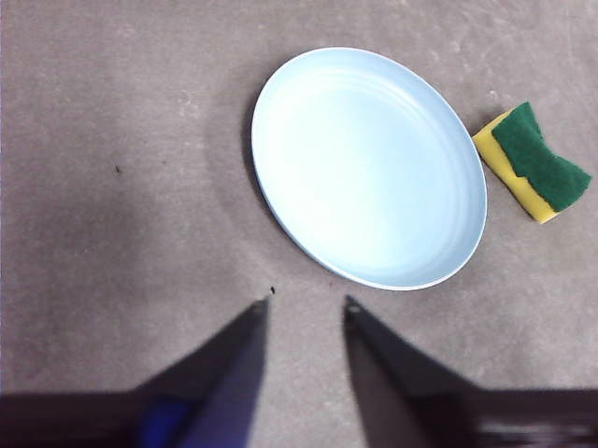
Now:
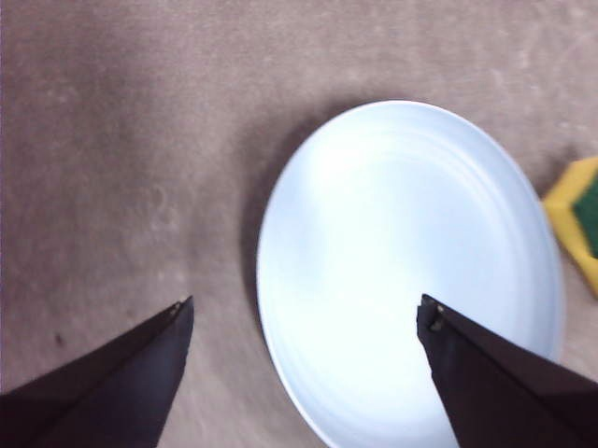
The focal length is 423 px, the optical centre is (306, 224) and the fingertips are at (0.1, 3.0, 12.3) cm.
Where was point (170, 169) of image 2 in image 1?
[194, 82]
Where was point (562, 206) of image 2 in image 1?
[486, 136]
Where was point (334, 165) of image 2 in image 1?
[306, 90]
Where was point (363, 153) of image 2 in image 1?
[329, 86]
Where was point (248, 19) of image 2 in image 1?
[247, 3]
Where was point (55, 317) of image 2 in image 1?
[115, 156]
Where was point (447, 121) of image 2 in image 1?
[391, 69]
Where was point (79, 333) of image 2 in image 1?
[131, 168]
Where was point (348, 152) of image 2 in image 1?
[317, 83]
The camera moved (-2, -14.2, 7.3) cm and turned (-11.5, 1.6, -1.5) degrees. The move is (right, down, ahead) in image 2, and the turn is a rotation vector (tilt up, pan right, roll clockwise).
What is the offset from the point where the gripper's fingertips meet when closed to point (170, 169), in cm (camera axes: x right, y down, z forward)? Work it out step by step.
Same point in image 1: (194, 82)
Lens distortion: small
Without the rotation = (194, 82) rotated by (11.5, -1.6, 1.5) degrees = (175, -26)
Parallax in y = -26 - 169 = -195 px
Pixels from centre = -26 - 224 = -250 px
Depth = (focal length · move down - pixels from centre · move ahead) / parallax = (423 · (-14.2) - (-250) · 7.3) / (-195) = (-6006.6 - (-1825)) / (-195) = -4181.6 / (-195) = 21.4 cm
Right of the camera = (x - centre x) · depth / focal length = (170 - 306) · 21.4 / 423 = -6.9 cm
Down from the camera = (y - centre y) · depth / focal length = (169 - 224) · 21.4 / 423 = -2.8 cm
Offset = (right, down, depth) - fingertips = (-6.9, -2.8, 21.4) - (0.1, 3.0, 12.3) = (-7.0, -5.8, 9.1) cm
If I closed now, would that point be between the fingertips? no
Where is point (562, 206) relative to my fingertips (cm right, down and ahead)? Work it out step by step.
Same point in image 1: (486, 136)
Lens distortion: small
Without the rotation = (486, 136) rotated by (11.5, -1.6, 1.5) degrees = (487, 49)
Parallax in y = 49 - 206 = -157 px
Pixels from centre = 49 - 224 = -175 px
Depth = (focal length · move down - pixels from centre · move ahead) / parallax = (423 · (-14.2) - (-175) · 7.3) / (-157) = (-6006.6 - (-1277.5)) / (-157) = -4729.1 / (-157) = 30.1 cm
Right of the camera ≈ 18.0 cm
Down from the camera ≈ -1.3 cm
Offset = (right, down, depth) - fingertips = (18.0, -1.3, 30.1) - (0.1, 3.0, 12.3) = (17.9, -4.3, 17.8) cm
If I closed now, would that point be between the fingertips? no
